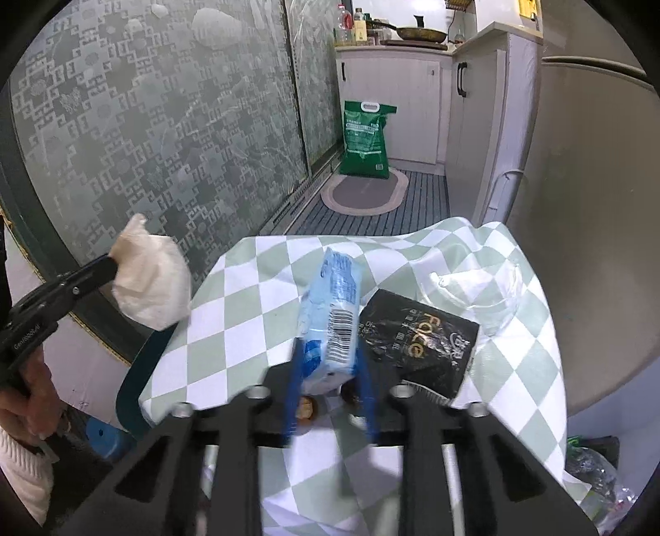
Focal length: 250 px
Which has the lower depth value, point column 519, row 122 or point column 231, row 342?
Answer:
point column 231, row 342
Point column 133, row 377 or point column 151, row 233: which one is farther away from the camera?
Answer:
point column 151, row 233
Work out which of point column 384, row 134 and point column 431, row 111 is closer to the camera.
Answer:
point column 431, row 111
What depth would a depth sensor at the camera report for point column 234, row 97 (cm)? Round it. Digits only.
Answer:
51
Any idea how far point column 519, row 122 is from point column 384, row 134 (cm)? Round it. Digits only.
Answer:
102
